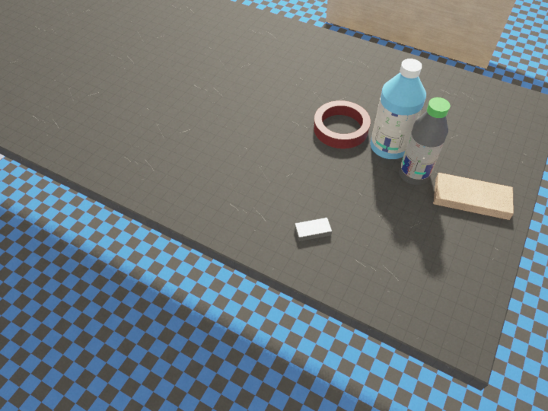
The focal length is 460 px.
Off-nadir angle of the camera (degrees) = 37
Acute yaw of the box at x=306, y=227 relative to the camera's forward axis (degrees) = 78
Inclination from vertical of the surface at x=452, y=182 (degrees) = 90
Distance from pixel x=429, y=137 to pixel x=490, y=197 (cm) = 15.3
